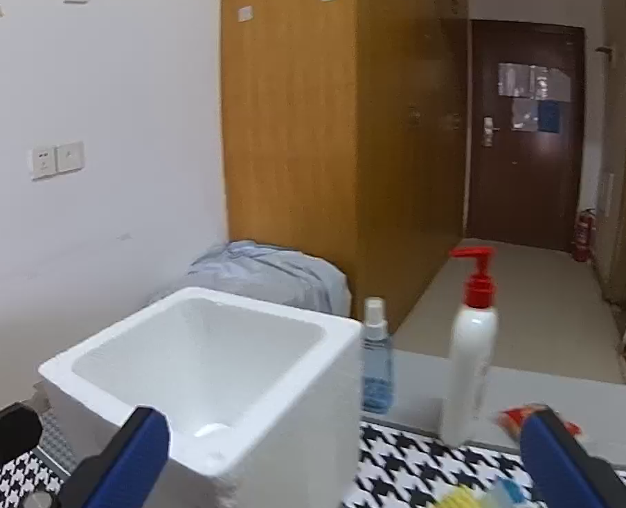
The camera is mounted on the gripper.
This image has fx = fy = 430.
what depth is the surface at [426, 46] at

2.1 metres.

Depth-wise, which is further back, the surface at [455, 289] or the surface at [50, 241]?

The surface at [455, 289].

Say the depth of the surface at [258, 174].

1.7 metres.

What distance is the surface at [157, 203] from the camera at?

1.4 metres.

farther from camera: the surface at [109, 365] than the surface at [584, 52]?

No.

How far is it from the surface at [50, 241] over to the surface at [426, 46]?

2.1 metres.

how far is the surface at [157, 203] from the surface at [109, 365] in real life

1.2 metres.

